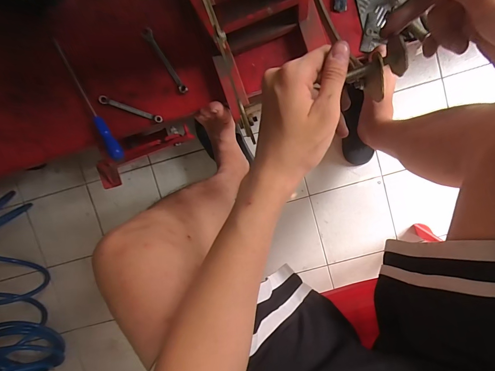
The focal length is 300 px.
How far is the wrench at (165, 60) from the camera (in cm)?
60.1
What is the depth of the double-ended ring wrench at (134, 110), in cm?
61.3
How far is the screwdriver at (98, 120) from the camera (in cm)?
59.9
